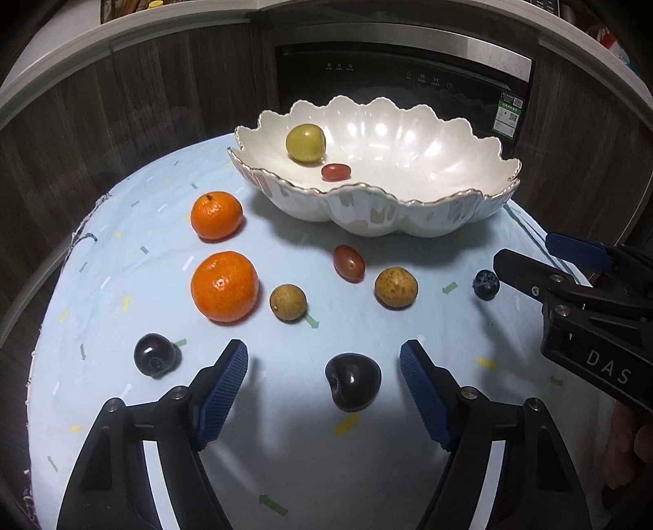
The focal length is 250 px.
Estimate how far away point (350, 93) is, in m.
0.448
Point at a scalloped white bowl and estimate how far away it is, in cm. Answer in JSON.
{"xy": [408, 212], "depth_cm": 13.5}
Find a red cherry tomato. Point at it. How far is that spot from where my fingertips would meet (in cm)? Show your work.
Where the fingertips would meet: at (320, 342), depth ~ 13.1 cm
Red cherry tomato: at (336, 171), depth ~ 23.8 cm
Forward = object depth - fingertip depth = 23.8 - 13.1 = 10.7 cm
Right of the fingertips ~ 1.6 cm
Down from the fingertips ~ -14.3 cm
Distance = sqrt(forward**2 + right**2 + down**2) = sqrt(10.7**2 + 1.6**2 + (-14.3)**2) = 17.9 cm
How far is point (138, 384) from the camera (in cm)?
12.1
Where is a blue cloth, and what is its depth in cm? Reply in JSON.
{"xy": [123, 285], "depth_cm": 17.1}
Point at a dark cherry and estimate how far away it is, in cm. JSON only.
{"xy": [352, 381], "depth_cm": 10.8}
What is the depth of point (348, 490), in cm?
8.8
